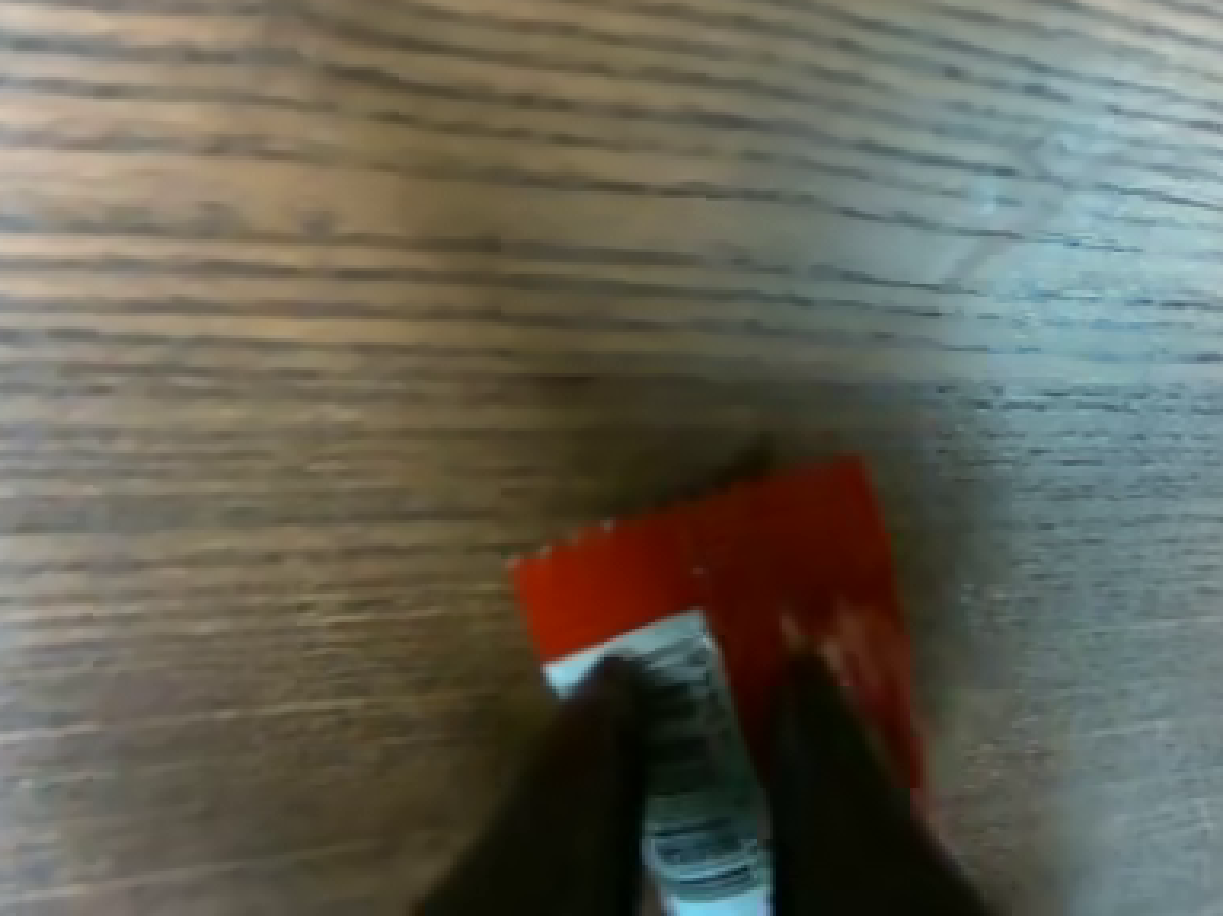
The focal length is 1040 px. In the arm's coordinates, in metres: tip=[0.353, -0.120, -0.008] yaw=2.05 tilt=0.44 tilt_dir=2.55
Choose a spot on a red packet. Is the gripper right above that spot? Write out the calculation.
Red packet: at (739, 579)
Going straight down, the gripper lands at: (698, 709)
Gap right in the image ≈ 0.002 m
Gap up in the image ≈ 0.013 m
Image right, in the arm's axes = (cos(yaw), sin(yaw)) = (cos(2.05), sin(2.05)) = (-0.461, 0.887)
Image up, in the arm's axes = (-sin(yaw), cos(yaw)) = (-0.887, -0.461)
Move = gap right × image right + gap up × image up = 0.002 × (-0.461, 0.887) + 0.013 × (-0.887, -0.461) = (-0.012, -0.004) m
New position = tip + move = (0.353, -0.120) + (-0.012, -0.004) = (0.341, -0.124) m
Length of the move = √((-0.012)² + (-0.004)²) = 0.013 m
Lined up (within 0.02 m)? 0.013 < 0.02, so yes
